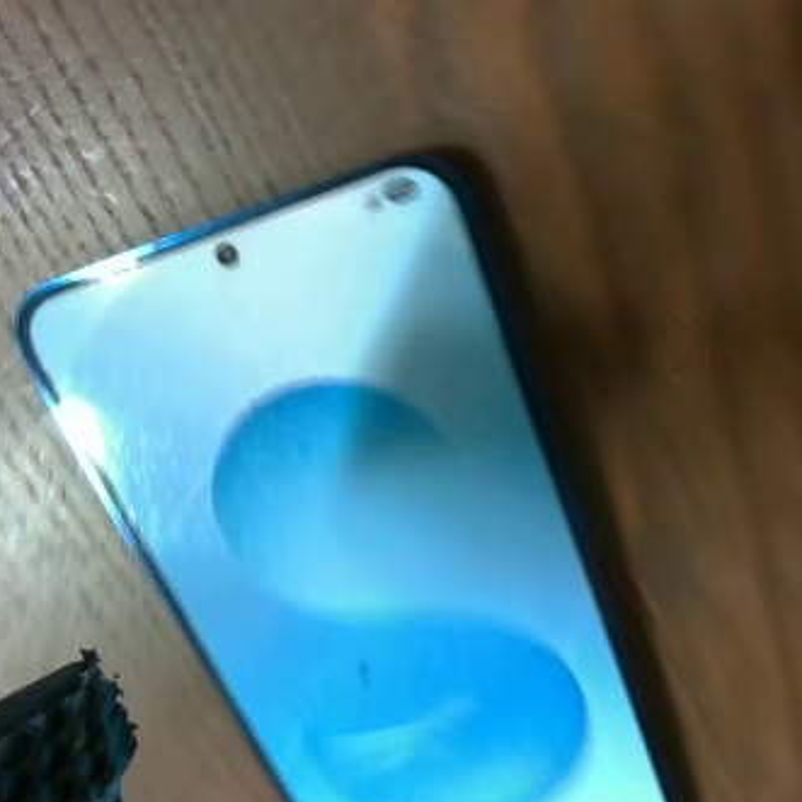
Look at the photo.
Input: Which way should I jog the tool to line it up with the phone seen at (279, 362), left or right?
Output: left
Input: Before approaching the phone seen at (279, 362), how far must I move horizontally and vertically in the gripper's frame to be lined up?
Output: left: 1.4 in, then up: 1.1 in
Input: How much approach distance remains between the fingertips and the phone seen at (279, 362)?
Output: 1.9 in
